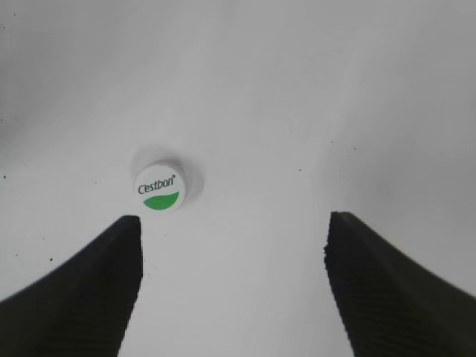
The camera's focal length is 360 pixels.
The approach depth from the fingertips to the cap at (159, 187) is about 9.7 cm.
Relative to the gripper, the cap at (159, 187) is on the left.
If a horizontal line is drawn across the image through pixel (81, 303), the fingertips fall above it.
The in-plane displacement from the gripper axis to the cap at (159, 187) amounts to 4.5 cm to the left and 3.1 cm down.
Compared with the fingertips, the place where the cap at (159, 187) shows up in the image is higher.
